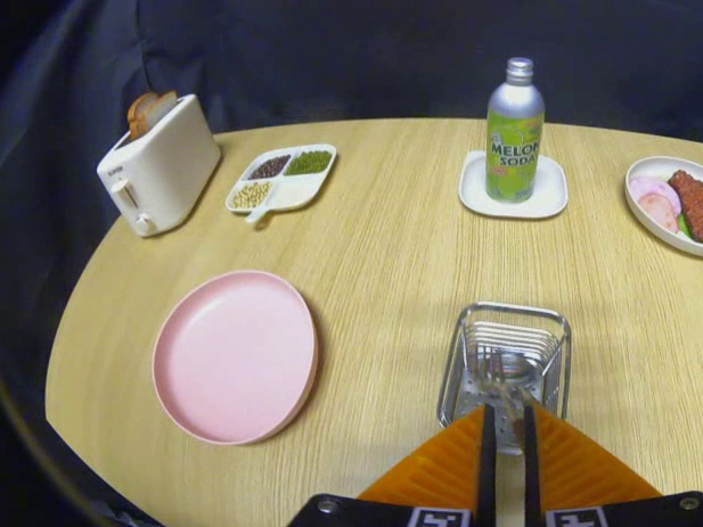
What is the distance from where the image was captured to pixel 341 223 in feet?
1.54

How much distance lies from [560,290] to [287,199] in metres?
0.37

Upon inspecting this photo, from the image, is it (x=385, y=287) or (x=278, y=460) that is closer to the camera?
(x=278, y=460)

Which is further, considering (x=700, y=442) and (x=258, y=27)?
(x=258, y=27)

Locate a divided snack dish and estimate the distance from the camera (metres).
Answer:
(283, 176), 0.551 metres

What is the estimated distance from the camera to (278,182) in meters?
0.55

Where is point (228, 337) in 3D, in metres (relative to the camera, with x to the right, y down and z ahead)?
(-0.139, 0.086, 0.382)

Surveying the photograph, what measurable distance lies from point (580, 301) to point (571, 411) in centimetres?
12.8

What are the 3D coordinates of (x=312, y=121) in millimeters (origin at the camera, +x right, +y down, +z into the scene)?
(-117, -365, 817)

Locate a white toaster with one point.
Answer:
[160, 164]

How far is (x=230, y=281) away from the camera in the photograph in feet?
1.35

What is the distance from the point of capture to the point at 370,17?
21.57 inches

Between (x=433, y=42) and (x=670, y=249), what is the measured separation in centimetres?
55.4

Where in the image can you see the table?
(685, 371)

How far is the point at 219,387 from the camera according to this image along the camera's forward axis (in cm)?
34.5

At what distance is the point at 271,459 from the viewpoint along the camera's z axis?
292 mm

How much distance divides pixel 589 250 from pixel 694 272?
0.13m

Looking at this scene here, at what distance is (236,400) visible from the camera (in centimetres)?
33.2

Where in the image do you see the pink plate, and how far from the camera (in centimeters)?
[236,357], 36.3 centimeters

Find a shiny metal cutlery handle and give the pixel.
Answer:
(509,402)

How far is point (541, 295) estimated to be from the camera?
1.051 feet

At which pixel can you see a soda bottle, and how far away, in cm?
(515,130), 32.1 cm

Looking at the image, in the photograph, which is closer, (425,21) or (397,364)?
(397,364)
